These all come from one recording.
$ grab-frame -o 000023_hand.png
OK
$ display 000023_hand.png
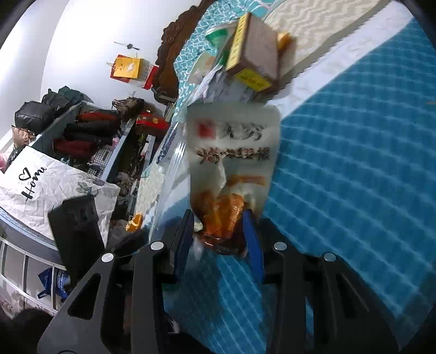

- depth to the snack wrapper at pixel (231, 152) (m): 0.12
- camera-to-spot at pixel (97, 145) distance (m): 1.49
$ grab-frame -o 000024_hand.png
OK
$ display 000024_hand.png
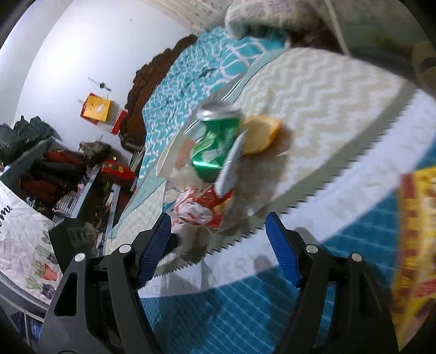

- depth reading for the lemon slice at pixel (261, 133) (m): 0.19
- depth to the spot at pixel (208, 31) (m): 1.47
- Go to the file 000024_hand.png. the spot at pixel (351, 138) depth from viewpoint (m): 0.12
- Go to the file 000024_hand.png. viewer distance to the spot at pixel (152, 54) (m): 1.64
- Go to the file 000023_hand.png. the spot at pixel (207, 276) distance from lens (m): 0.16
